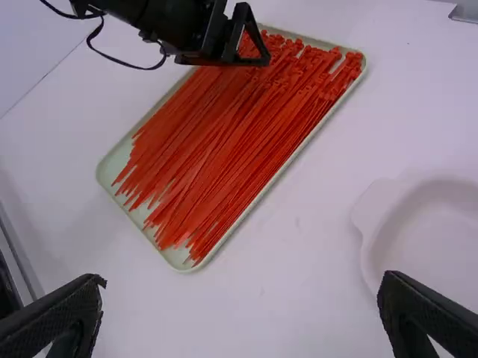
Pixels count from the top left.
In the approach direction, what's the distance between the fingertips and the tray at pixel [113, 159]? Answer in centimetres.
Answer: The tray at pixel [113, 159] is 36.4 centimetres ahead.
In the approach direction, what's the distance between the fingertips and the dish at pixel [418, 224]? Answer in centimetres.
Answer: The dish at pixel [418, 224] is 16.7 centimetres ahead.
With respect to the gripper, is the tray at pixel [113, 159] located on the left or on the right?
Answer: It's left for the tray at pixel [113, 159].
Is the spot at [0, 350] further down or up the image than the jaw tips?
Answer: In the image, the spot at [0, 350] appears further down.
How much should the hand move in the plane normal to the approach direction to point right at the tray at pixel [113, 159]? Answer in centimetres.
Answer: It's 20.5 centimetres left and 9.8 centimetres down.
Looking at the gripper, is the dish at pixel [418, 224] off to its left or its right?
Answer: The answer is right.
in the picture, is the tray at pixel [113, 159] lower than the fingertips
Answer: No.
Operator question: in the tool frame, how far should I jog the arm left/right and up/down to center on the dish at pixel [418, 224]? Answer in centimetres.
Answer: Shift 17.3 centimetres right and 8.8 centimetres down.
